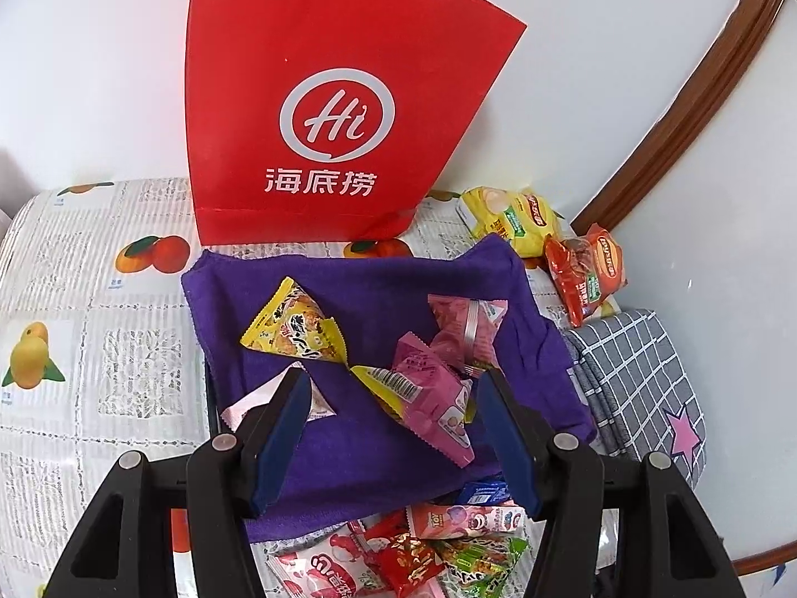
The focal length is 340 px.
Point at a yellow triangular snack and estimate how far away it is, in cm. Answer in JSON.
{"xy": [295, 327], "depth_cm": 23.7}
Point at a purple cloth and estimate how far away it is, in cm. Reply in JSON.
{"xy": [379, 285], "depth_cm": 32.4}
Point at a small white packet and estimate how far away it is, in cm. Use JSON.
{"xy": [320, 402], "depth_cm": 25.0}
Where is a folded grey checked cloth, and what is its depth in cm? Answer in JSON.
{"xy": [640, 380], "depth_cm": 37.5}
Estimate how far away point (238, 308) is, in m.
0.264
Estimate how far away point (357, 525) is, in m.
0.209
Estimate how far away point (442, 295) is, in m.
0.356
